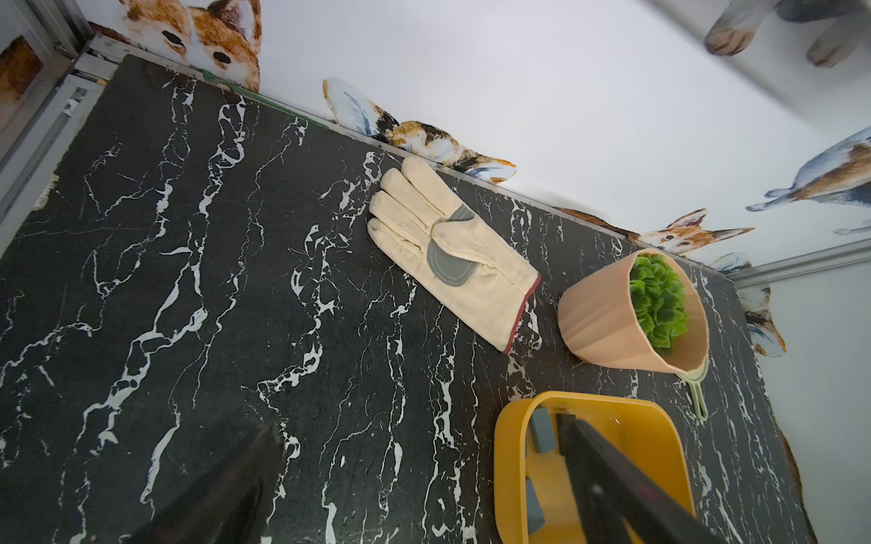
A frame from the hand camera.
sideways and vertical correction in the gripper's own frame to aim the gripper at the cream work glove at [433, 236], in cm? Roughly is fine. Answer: The gripper should go 1 cm right and 5 cm down.
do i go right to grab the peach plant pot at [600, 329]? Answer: yes
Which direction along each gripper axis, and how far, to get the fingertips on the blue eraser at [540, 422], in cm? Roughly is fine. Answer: Using the gripper's own axes, the move from the fingertips to the blue eraser at [540, 422] is 14 cm right, 23 cm down and 18 cm forward.
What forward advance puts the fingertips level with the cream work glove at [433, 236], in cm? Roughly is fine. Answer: Looks like 29 cm.
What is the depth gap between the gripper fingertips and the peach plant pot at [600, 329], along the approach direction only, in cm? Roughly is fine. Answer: 23 cm forward.
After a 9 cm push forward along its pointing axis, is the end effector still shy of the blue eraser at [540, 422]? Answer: yes
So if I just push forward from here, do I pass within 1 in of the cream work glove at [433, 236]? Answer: no
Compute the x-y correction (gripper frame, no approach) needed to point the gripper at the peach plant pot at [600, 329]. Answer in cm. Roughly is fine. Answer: The in-plane displacement from the gripper axis to the peach plant pot at [600, 329] amounts to 21 cm right and 14 cm down.
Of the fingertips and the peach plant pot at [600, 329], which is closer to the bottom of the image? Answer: The fingertips are nearer the bottom of the image than the peach plant pot at [600, 329].
